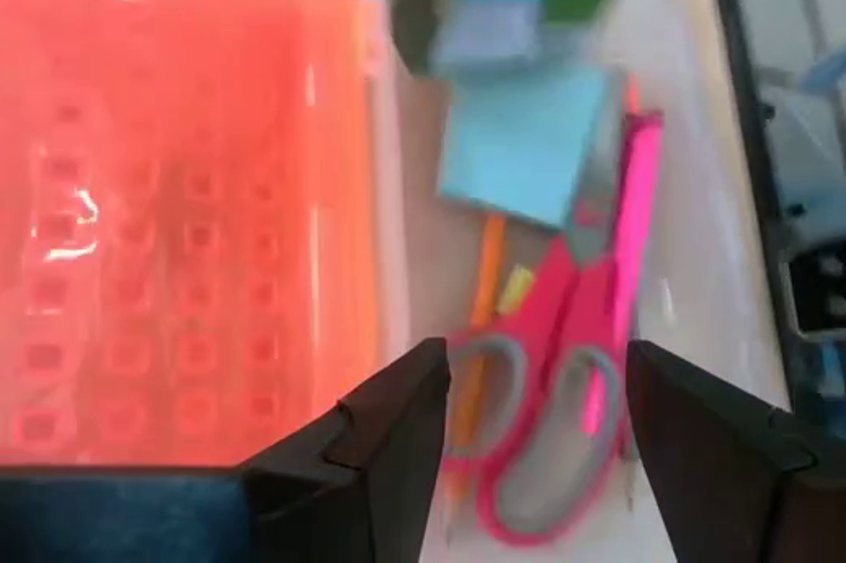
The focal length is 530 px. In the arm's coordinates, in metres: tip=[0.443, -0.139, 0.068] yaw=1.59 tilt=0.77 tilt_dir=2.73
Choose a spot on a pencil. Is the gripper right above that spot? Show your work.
Pencil: pixel (482, 294)
Spot straight below the gripper: (444, 401)
Gap right in the image ≈ 0.011 m
Gap up in the image ≈ 0.036 m
Image right, in the arm's axes = (cos(yaw), sin(yaw)) = (cos(1.59), sin(1.59)) = (-0.019, 1.000)
Image up, in the arm's axes = (-sin(yaw), cos(yaw)) = (-1.000, -0.019)
Move = gap right × image right + gap up × image up = 0.011 × (-0.019, 1.000) + 0.036 × (-1.000, -0.019) = (-0.036, 0.010) m
Target = tip + move = (0.443, -0.139) + (-0.036, 0.010) = (0.407, -0.129) m
Length of the move = √((-0.036)² + 0.010²) = 0.037 m
Lined up (within 0.02 m)? 0.037 ≥ 0.02, so no
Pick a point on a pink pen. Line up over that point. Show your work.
Pink pen: pixel (636, 221)
Spot straight below the gripper: (444, 401)
Gap right in the image ≈ 0.068 m
Gap up in the image ≈ 0.069 m
Image right, in the arm's axes = (cos(yaw), sin(yaw)) = (cos(1.59), sin(1.59)) = (-0.019, 1.000)
Image up, in the arm's axes = (-sin(yaw), cos(yaw)) = (-1.000, -0.019)
Move = gap right × image right + gap up × image up = 0.068 × (-0.019, 1.000) + 0.069 × (-1.000, -0.019) = (-0.070, 0.067) m
Target = tip + move = (0.443, -0.139) + (-0.070, 0.067) = (0.373, -0.072) m
Length of the move = √((-0.070)² + 0.067²) = 0.097 m
Lined up before moving (within 0.02 m)? 0.097 ≥ 0.02, so no
